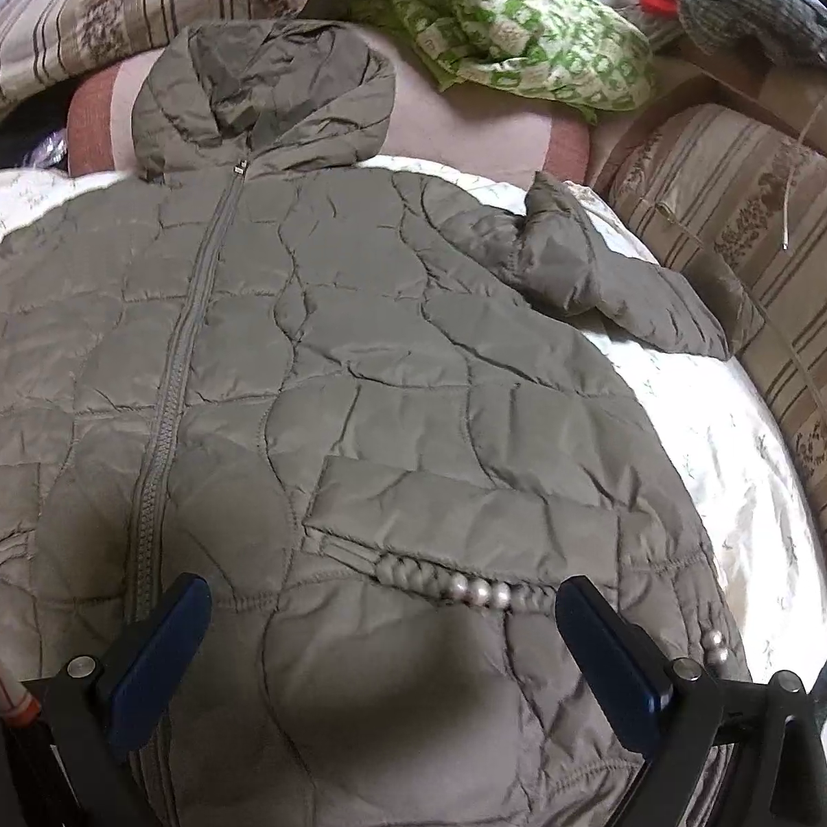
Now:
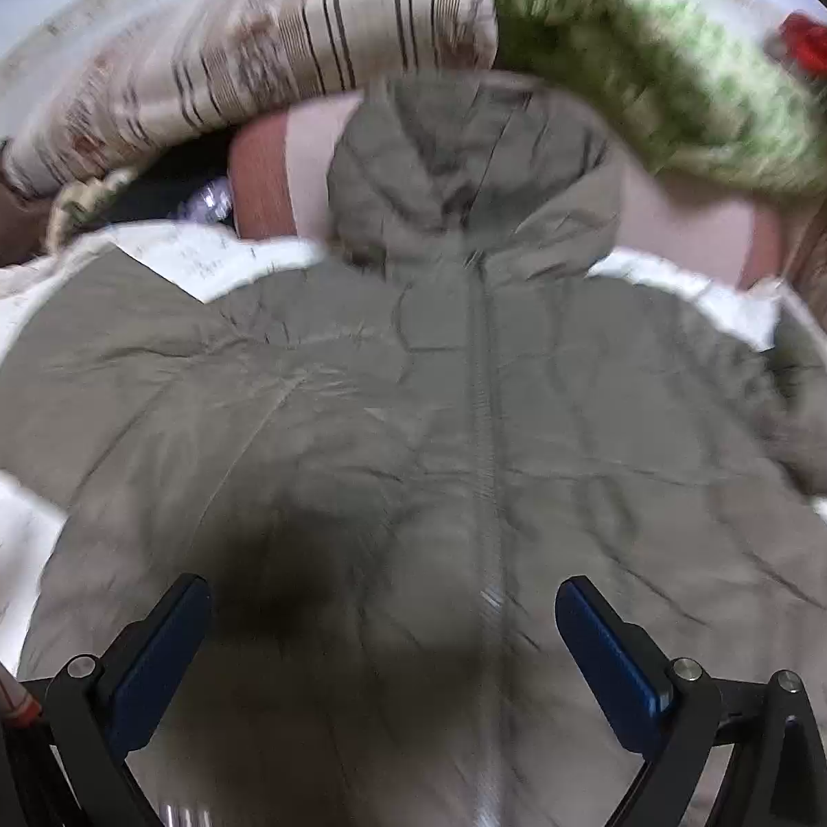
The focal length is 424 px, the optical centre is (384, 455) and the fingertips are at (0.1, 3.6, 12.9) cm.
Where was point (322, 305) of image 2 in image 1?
[109, 209]
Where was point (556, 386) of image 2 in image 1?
[280, 238]
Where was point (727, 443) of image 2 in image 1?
[449, 271]
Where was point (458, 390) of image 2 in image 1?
[191, 246]
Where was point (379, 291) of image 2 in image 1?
[153, 193]
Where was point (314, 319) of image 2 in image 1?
[99, 218]
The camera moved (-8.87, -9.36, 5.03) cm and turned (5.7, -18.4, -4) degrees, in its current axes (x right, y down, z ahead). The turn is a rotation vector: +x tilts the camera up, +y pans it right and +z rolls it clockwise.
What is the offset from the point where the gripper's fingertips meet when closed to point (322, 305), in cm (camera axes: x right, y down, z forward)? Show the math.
In image 1: (109, 209)
Lens distortion: too large to triangulate
Depth: about 32.1 cm
Right of the camera: about -5.0 cm
Down from the camera: about -12.0 cm
Offset = (right, down, depth) - fingertips = (-5.0, -12.0, 32.1) - (0.1, 3.6, 12.9) = (-5.1, -15.6, 19.2) cm
Between the fingers? no
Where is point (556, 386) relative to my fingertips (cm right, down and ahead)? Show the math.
In image 1: (280, 238)
Lens distortion: too large to triangulate
Depth: about 26.7 cm
Right of the camera: about 11.6 cm
Down from the camera: about -4.7 cm
Offset = (right, down, depth) - fingertips = (11.6, -4.7, 26.7) - (0.1, 3.6, 12.9) = (11.5, -8.3, 13.8) cm
Between the fingers? no
